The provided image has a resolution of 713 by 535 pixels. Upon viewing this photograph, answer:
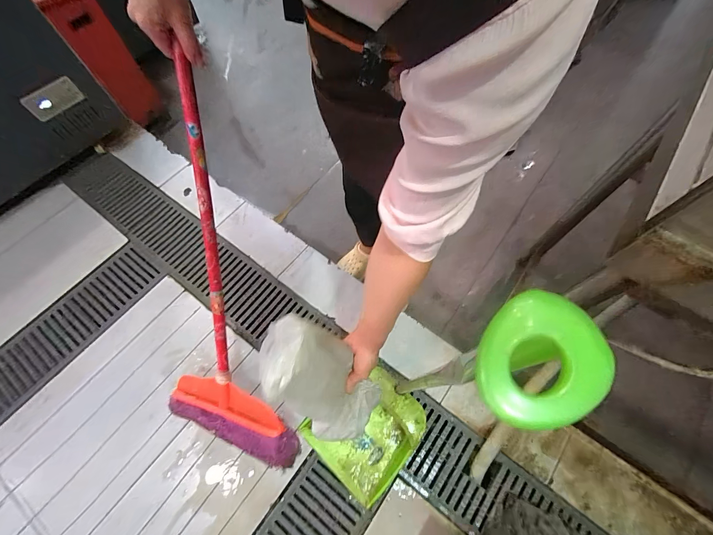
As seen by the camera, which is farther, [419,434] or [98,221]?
[98,221]

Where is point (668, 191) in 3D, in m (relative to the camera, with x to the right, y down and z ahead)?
(0.382, -0.094, 0.379)

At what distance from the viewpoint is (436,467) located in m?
0.779

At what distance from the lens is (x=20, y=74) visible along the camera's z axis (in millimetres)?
966

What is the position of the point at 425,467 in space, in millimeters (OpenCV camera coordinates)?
(175, 505, 782)

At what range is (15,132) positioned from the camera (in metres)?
0.965

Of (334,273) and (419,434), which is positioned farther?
(334,273)

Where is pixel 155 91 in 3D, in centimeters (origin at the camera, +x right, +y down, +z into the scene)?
(-93.6, -82.3, 144.4)

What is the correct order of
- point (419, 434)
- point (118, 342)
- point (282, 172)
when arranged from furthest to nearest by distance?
point (282, 172), point (118, 342), point (419, 434)

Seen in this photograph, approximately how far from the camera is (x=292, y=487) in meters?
0.760

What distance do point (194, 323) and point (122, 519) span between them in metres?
0.477

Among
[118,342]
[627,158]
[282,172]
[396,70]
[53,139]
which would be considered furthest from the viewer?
[282,172]

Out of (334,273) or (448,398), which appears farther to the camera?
(334,273)

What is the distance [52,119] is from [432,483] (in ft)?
5.317

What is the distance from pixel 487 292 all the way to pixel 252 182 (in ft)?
3.838

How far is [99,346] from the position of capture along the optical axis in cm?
92.0

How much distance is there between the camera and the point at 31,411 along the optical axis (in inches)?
32.88

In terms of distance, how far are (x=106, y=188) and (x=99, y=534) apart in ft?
3.475

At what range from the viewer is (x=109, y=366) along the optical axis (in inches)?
34.90

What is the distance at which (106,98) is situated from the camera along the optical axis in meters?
1.160

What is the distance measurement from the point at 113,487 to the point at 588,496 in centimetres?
116.2

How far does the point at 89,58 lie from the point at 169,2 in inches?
44.59

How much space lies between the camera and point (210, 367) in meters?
0.869
